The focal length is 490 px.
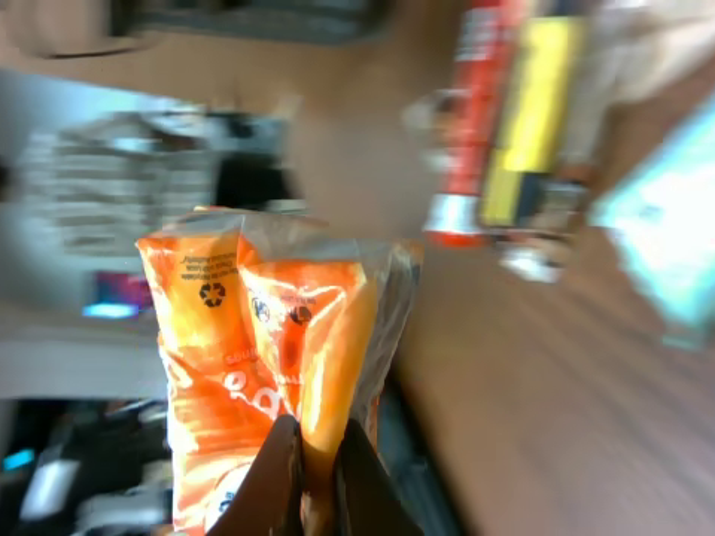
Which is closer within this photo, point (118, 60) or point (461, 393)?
point (461, 393)

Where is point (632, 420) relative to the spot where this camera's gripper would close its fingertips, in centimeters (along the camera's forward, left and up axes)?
(15.6, -14.4, -4.2)

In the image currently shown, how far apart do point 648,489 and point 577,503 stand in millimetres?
46

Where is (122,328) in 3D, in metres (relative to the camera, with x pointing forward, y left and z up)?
(0.326, 0.164, -0.042)

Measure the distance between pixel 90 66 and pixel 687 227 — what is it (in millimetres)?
854

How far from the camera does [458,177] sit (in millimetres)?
307

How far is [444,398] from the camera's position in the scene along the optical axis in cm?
39.2

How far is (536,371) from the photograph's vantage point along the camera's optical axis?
308 mm

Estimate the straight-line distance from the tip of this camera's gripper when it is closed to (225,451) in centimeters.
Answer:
2.8

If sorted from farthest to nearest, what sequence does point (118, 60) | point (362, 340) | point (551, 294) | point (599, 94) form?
point (118, 60)
point (551, 294)
point (599, 94)
point (362, 340)

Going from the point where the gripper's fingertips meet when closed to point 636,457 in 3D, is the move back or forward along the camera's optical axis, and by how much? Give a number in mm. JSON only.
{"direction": "forward", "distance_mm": 152}

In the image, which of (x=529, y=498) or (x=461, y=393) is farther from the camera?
(x=461, y=393)

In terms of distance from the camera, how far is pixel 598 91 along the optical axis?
25.4 centimetres

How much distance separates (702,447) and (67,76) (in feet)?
3.07

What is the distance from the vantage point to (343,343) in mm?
84

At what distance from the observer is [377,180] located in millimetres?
524

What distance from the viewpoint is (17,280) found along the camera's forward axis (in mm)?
2923

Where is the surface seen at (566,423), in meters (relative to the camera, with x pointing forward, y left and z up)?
(0.286, -0.120, -0.090)

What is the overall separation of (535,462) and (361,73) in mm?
457

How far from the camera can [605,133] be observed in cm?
27.2

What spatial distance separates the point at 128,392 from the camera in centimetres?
33.4

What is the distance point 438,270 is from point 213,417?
1.052ft

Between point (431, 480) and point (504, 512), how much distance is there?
2.89 inches

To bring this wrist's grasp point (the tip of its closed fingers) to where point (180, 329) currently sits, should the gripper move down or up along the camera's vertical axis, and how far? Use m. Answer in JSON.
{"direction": "up", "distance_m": 0.020}

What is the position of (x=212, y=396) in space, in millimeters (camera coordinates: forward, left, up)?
(109, 33, -30)

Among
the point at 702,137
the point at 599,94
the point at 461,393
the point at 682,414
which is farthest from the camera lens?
the point at 461,393

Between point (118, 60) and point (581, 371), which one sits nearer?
point (581, 371)
